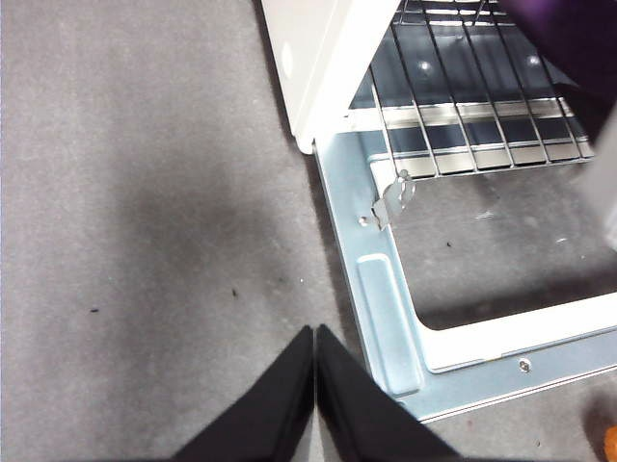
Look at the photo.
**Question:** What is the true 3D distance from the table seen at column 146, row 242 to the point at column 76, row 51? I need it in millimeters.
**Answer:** 144

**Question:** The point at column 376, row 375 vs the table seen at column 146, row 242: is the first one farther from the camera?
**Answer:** no

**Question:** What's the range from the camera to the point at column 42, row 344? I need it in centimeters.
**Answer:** 22.8

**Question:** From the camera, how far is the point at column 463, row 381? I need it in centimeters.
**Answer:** 22.7

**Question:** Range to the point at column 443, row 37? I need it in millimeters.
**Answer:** 352

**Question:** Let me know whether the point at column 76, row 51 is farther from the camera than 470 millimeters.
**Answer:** no

